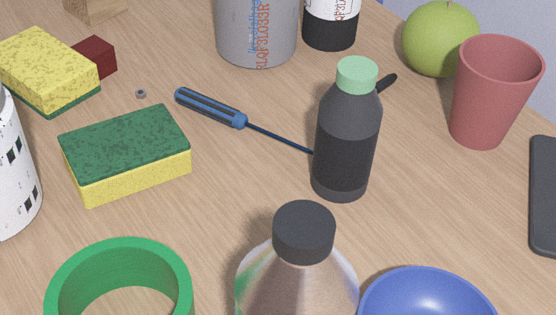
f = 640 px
Would you say the cube at (98, 54) sits under 110 centimetres away from the camera? Write 1 for yes and 0 for no.
1
From where this photo was taken, how far away is point (101, 176)? No need to be exact.
50 centimetres, roughly.
how far is it point (23, 218) to the cube at (98, 54)
No need to be exact.
It comes to 19 centimetres.
How far off is the screwdriver at (223, 113) from whoever took this picture? No need to be exact.
Its depth is about 58 centimetres.
110 centimetres: is the sponge at (125, 155) farther than that from the camera? Write 1 for yes and 0 for no.
0
distance the screwdriver at (223, 113) and the sponge at (125, 155)
No need to be exact.
That's roughly 11 centimetres.
Tell me the distance from the camera to point (30, 195). No need to be exact.
49 centimetres from the camera.
what depth is point (23, 218) at
No need to be exact.
It's 49 centimetres away.
